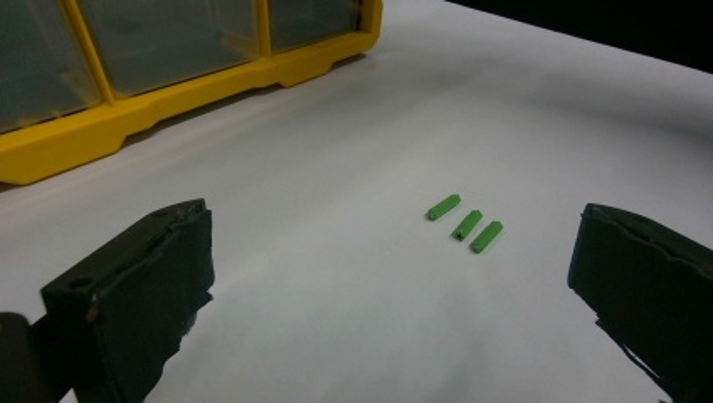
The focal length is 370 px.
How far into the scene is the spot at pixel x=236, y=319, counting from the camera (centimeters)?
15.0 centimetres
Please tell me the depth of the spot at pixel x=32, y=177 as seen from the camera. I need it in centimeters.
19.6 centimetres
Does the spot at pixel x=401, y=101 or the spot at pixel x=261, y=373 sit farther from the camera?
The spot at pixel x=401, y=101
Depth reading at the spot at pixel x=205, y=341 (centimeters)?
14.2 centimetres
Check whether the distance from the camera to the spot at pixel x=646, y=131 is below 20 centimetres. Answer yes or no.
No
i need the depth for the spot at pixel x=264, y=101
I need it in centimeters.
28.9 centimetres
